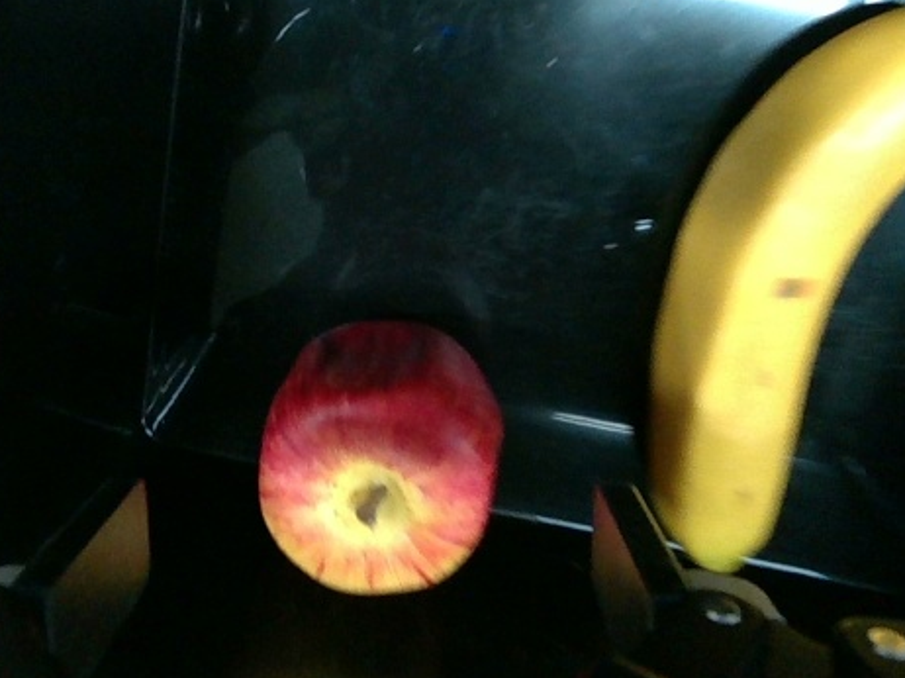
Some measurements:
From the camera, how far is the small red apple located at column 379, row 459?

Approximately 19.0 cm

Does the banana located at column 764, row 306 appear on the right-hand side relative to the gripper?

Yes

if the hand moves 5 cm straight ahead, does it still fall short of the banana located at column 764, row 306

No

Move the end effector until it points at the small red apple located at column 379, row 459 — how far in each direction, sideways and vertical?

Right: 0.1 cm / up: 0.4 cm

